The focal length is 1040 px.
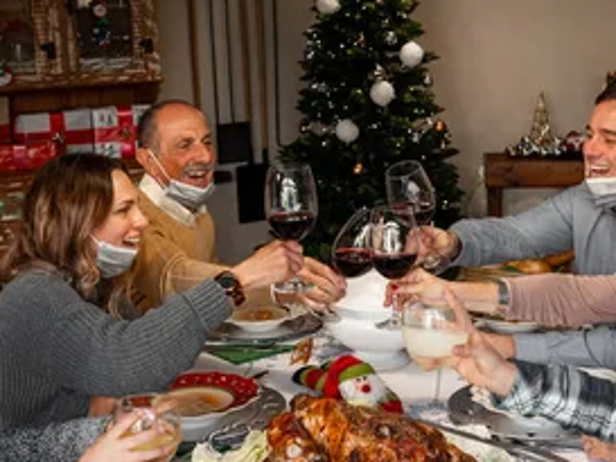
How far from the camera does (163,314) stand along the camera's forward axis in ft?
6.24

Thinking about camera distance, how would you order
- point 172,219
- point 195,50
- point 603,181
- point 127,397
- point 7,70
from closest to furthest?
point 127,397, point 603,181, point 172,219, point 7,70, point 195,50

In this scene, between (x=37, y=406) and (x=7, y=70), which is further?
(x=7, y=70)

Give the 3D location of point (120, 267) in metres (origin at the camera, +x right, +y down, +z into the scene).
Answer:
(-0.39, 0.08, 2.21)

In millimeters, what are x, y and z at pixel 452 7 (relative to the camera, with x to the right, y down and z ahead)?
(806, -1242, 5759)

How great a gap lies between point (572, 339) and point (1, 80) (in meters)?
3.40

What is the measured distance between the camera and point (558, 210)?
295cm

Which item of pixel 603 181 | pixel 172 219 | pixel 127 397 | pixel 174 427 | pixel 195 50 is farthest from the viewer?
pixel 195 50

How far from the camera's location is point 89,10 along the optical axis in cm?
503

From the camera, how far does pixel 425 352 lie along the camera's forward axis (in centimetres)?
169

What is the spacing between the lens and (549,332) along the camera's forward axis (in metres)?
2.31

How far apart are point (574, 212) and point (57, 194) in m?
1.47

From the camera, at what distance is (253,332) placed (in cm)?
240

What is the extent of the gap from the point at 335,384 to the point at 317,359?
44 cm

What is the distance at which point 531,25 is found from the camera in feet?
18.7

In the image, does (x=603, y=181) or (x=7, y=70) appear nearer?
(x=603, y=181)

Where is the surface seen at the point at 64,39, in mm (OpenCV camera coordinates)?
(-1137, -897, 4966)

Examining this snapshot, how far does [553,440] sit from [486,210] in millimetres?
4108

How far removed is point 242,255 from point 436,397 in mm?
4144

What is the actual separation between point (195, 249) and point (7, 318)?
1.30 meters

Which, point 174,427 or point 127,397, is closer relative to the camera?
point 174,427

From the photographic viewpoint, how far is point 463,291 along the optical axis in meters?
2.29

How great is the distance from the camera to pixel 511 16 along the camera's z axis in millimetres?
5717
